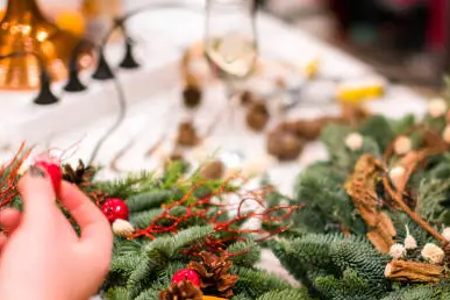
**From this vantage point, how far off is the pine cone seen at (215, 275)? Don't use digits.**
eighty centimetres

